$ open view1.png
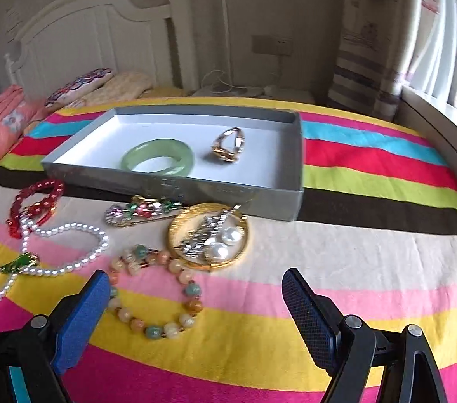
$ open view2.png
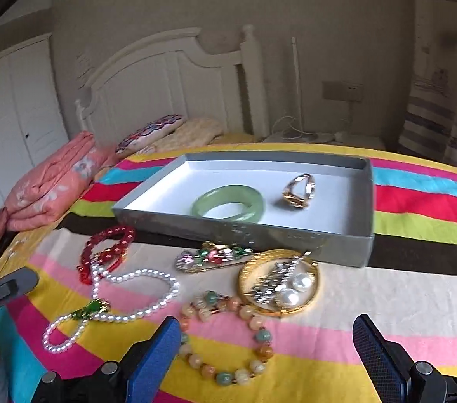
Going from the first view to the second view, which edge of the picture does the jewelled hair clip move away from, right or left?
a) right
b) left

b

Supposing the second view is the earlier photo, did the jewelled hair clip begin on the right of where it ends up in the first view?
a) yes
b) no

a

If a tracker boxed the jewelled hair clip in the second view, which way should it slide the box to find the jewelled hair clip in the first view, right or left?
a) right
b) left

b

